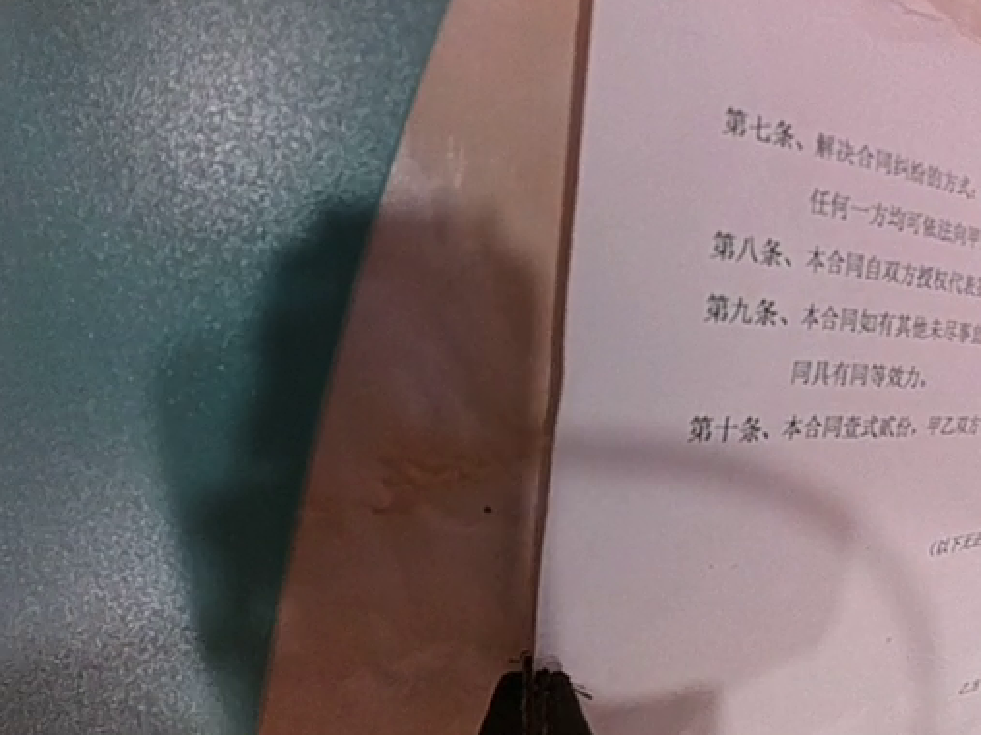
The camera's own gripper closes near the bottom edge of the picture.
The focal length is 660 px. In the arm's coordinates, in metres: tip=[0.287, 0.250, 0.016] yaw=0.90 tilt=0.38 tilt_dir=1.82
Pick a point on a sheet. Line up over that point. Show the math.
Sheet: at (838, 575)
Where the gripper would land: (527, 686)
Gap right in the image ≈ 0.057 m
Gap up in the image ≈ 0.010 m
Image right, in the arm's axes = (cos(yaw), sin(yaw)) = (cos(0.90), sin(0.90)) = (0.622, 0.783)
Image up, in the arm's axes = (-sin(yaw), cos(yaw)) = (-0.783, 0.622)
Move = gap right · image right + gap up · image up = 0.057 · (0.622, 0.783) + 0.010 · (-0.783, 0.622) = (0.028, 0.051) m
New position = tip + move = (0.287, 0.250) + (0.028, 0.051) = (0.315, 0.301) m
Length of the move = √(0.028² + 0.051²) = 0.058 m
Lined up before the move (within 0.02 m)? 0.058 ≥ 0.02, so no
